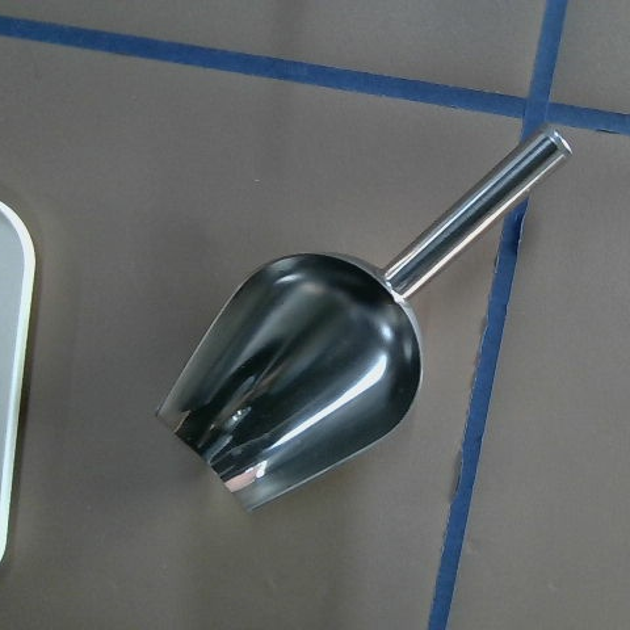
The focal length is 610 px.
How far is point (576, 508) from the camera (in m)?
0.323
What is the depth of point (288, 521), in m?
0.333
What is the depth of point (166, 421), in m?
0.314
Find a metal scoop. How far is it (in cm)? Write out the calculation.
Pixel: (301, 374)
Endpoints: (206, 460), (555, 131)
Span in pixels = √((555 − 206)² + (460 − 131)²) = 480 px
Physical span ≈ 23.9 cm
Distance from the camera = focal length × physical span ÷ span in pixels = 610 × 23.9 ÷ 480 = 30.4 cm
